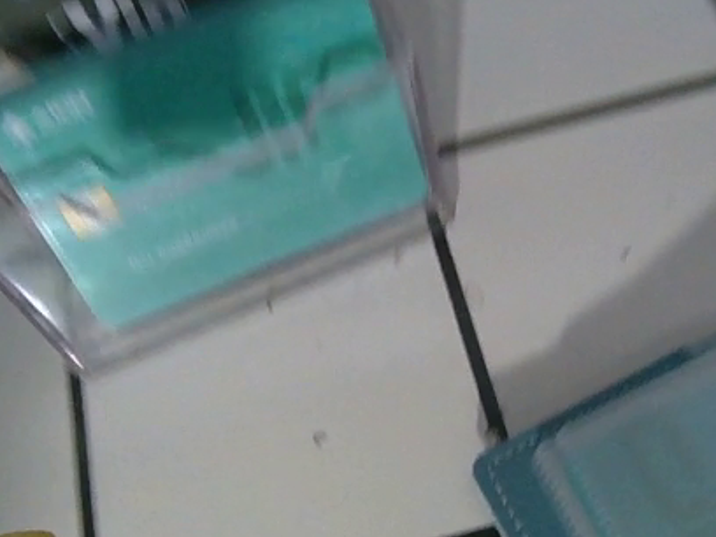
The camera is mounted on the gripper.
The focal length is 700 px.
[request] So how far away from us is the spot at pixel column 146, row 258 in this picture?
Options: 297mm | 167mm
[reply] 167mm
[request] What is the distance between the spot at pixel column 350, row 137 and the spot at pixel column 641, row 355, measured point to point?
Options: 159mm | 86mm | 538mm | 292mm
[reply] 86mm
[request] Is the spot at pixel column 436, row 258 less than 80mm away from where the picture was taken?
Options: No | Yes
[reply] No
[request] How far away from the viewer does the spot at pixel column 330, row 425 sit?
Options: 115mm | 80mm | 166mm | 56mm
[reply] 166mm
